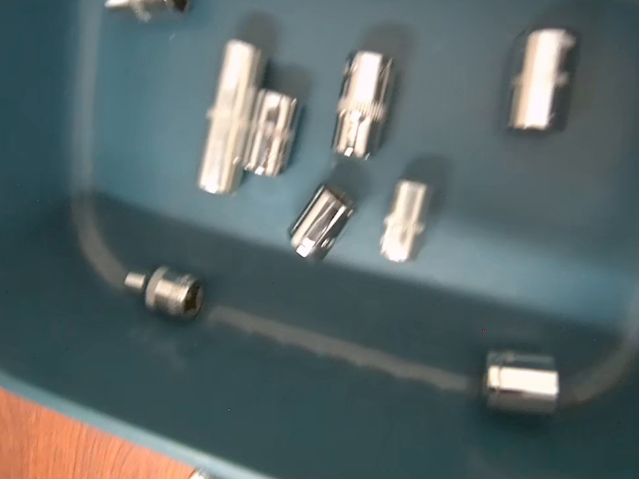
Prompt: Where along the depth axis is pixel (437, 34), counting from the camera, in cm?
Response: ~14.7 cm

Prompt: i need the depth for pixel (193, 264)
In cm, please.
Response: ~18.2 cm

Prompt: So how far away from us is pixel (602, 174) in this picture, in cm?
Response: ~14.0 cm

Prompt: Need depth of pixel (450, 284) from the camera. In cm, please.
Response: ~15.7 cm

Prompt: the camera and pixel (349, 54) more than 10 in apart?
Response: No

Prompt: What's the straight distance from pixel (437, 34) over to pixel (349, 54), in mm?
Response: ~29 mm

